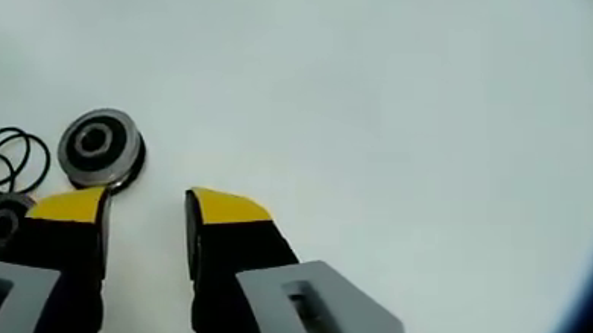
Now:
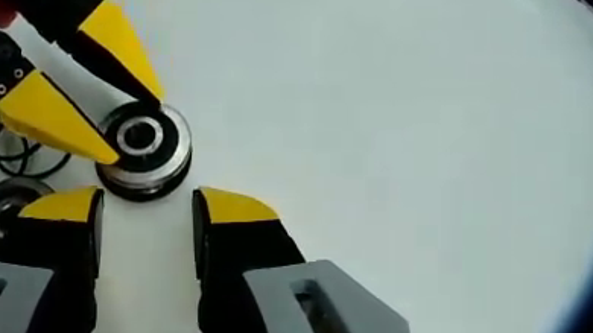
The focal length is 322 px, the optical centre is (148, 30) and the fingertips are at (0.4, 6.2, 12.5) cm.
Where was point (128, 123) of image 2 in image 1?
[83, 132]
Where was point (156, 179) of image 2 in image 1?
[113, 173]
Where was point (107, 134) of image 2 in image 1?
[67, 145]
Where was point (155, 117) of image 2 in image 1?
[105, 122]
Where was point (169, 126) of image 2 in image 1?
[117, 128]
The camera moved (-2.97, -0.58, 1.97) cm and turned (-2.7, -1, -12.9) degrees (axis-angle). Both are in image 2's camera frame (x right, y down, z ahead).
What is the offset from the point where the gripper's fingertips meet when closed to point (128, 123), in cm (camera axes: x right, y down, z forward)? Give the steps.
Match in image 1: (83, 132)
Lens distortion: small
Corrected for the turn = (83, 132) rotated by (2.7, 1, 12.9) degrees = (70, 99)
Parallax in x = 70 − 128 = -58 px
Pixels from centre = 70 − 148 = -78 px
Depth = (focal length × move right − pixels from centre × move ahead) ÷ parallax = (322 × (-2.97) − (-78) × 1.97) ÷ (-58) = (-956.34 − (-153.66)) ÷ (-58) = -802.68 ÷ (-58) = 13.8 cm
Right of the camera = (x − centre x) × depth ÷ focal length = (128 − 148) × 13.8 ÷ 322 = -0.9 cm
Down from the camera = (y − centre y) × depth ÷ focal length = (123 − 30) × 13.8 ÷ 322 = 4.0 cm
From the fingertips = (right, down, depth) − fingertips = (-0.9, 4.0, 13.8) − (0.4, 6.2, 12.5) = (-1.3, -2.2, 1.3) cm
Between the fingers? no
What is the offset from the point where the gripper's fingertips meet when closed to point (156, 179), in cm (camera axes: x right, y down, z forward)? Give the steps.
Match in image 1: (113, 173)
Lens distortion: too large to triangulate
Depth by eye ≈ 11.5 cm
Right of the camera ≈ 0.3 cm
Down from the camera ≈ 5.8 cm
From the fingertips = (right, down, depth) − fingertips = (0.3, 5.8, 11.5) − (0.4, 6.2, 12.5) = (-0.1, -0.4, -1.0) cm
Between the fingers? yes
